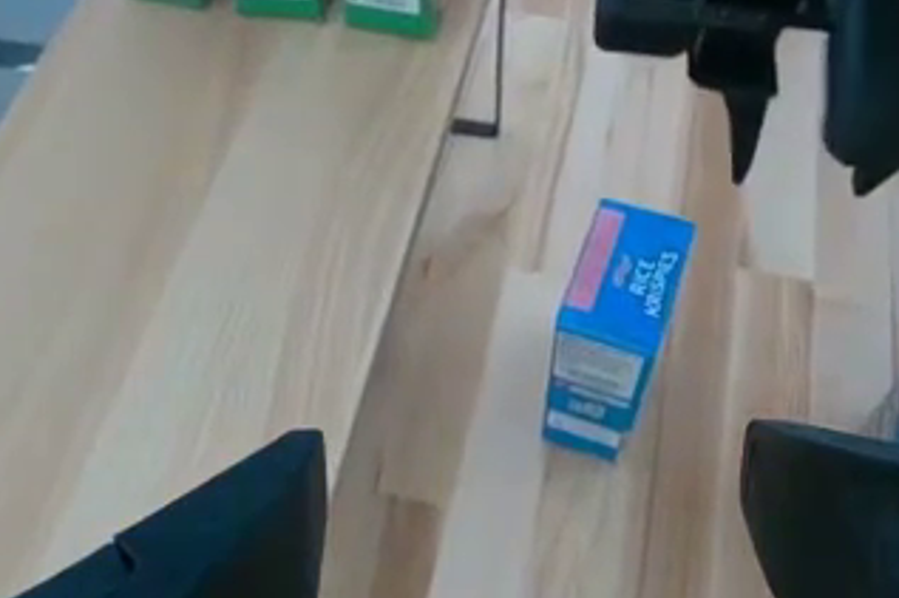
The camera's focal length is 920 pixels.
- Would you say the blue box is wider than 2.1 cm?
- Yep
